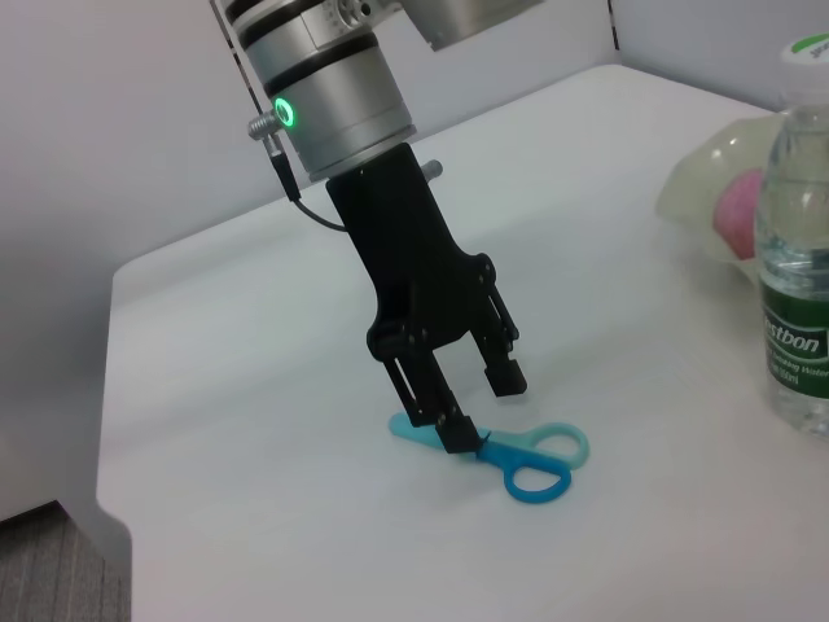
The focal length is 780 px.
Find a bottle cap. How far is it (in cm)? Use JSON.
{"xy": [805, 57], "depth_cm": 29.0}
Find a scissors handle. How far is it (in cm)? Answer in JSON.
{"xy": [511, 459], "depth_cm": 41.4}
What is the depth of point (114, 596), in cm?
153.3
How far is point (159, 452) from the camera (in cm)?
51.8
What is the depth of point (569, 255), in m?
0.57
